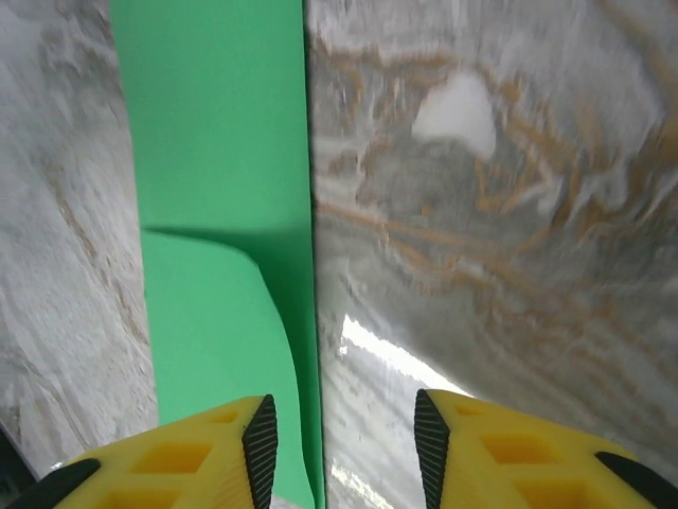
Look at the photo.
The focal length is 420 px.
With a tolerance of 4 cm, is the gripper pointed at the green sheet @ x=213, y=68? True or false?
false
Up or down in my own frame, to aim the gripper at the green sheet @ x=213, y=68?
up
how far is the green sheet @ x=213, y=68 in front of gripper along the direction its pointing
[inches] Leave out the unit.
3.4
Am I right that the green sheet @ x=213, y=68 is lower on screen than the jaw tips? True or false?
false
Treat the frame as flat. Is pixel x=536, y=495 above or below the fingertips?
below
